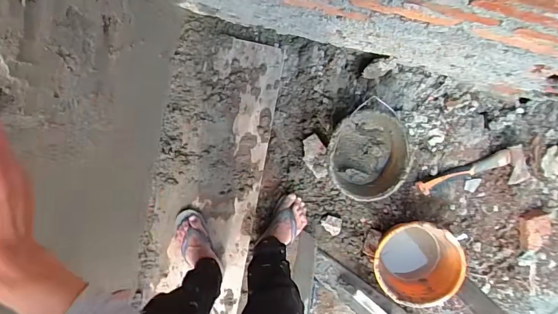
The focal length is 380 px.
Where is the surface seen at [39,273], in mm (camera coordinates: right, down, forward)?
(-209, 101, 332)

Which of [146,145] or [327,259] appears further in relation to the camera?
[327,259]

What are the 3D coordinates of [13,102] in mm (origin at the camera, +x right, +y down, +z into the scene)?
(-355, -74, 510)

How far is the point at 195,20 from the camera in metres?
1.081

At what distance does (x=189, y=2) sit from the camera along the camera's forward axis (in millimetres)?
950

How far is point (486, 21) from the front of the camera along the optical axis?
585mm

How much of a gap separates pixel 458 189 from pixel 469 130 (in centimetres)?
18.5

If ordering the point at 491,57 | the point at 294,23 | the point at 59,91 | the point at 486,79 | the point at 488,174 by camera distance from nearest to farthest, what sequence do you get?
the point at 59,91
the point at 491,57
the point at 294,23
the point at 486,79
the point at 488,174

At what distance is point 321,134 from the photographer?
1.155 metres

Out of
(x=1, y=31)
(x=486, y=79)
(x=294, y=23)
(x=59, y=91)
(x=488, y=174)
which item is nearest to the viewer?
(x=1, y=31)

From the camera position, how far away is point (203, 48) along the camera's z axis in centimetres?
108.8

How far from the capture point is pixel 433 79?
113.5cm

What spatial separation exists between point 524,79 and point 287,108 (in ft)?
2.025

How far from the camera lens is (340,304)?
121.8 centimetres

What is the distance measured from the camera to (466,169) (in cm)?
119.2

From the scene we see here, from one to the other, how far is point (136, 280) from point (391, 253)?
1096mm

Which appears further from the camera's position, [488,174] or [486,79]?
[488,174]

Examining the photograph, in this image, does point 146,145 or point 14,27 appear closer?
point 14,27

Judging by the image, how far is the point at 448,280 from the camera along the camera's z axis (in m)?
1.154

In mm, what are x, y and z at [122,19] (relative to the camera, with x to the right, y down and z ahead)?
(-304, -269, 745)

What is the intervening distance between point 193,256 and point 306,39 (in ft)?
2.344

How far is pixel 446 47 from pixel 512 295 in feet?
3.078

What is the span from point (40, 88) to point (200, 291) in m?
0.579
